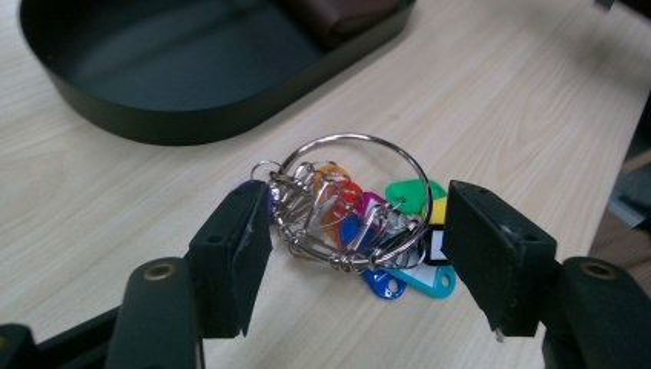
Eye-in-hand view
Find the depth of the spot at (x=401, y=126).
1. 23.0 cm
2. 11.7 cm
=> 1. 23.0 cm
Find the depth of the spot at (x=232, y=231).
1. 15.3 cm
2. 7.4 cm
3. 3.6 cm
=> 2. 7.4 cm
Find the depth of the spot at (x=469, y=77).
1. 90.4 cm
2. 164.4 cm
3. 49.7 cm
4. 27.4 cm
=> 4. 27.4 cm
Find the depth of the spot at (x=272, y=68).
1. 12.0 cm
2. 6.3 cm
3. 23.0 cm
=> 3. 23.0 cm
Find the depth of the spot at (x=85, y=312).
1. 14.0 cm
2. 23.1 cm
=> 1. 14.0 cm
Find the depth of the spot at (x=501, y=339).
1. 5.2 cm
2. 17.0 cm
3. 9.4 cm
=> 2. 17.0 cm
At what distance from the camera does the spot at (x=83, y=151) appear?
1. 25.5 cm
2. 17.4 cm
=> 2. 17.4 cm
